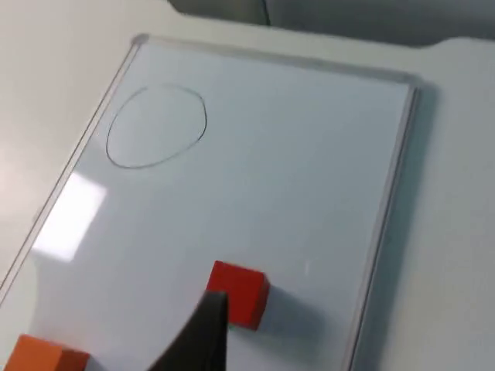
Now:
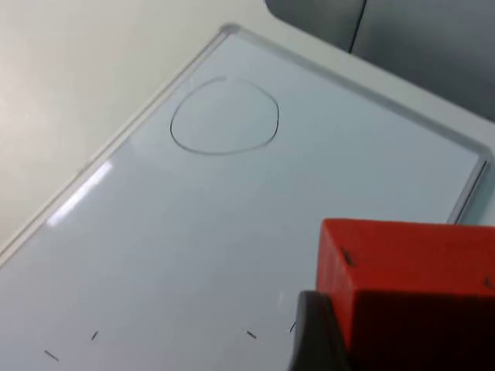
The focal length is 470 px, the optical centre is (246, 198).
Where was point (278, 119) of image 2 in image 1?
[205, 111]
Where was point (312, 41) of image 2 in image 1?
[224, 25]
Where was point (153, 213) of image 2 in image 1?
[106, 237]
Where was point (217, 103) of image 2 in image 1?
[145, 114]
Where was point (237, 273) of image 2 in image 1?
[196, 271]
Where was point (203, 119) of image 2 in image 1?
[135, 133]
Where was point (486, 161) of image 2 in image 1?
[417, 88]
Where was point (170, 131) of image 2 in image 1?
[107, 153]
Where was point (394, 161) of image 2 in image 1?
[324, 118]
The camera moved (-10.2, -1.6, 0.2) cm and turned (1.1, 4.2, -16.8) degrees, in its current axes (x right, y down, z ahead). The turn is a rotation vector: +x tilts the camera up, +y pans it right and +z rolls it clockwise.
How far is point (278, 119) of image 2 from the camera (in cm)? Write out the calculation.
Same point in image 1: (205, 111)
Lens distortion: small
Corrected for the turn = (205, 111) rotated by (-1.1, -4.2, 16.8) degrees = (197, 106)
Parallax in x = 197 - 278 = -81 px
Pixels from centre = 197 - 246 = -49 px
Depth = (focal length * move right - pixels from centre * move ahead) / parallax = (470 * (-10.2) - (-49) * 0.2) / (-81) = (-4794 - (-9.8)) / (-81) = -4784.2 / (-81) = 59.1 cm
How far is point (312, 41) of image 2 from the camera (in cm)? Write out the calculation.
Same point in image 1: (224, 25)
Lens distortion: small
Corrected for the turn = (224, 25) rotated by (-1.1, -4.2, 16.8) degrees = (240, 31)
Parallax in x = 240 - 312 = -72 px
Pixels from centre = 240 - 246 = -6 px
Depth = (focal length * move right - pixels from centre * move ahead) / parallax = (470 * (-10.2) - (-6) * 0.2) / (-72) = (-4794 - (-1.2)) / (-72) = -4792.8 / (-72) = 66.6 cm
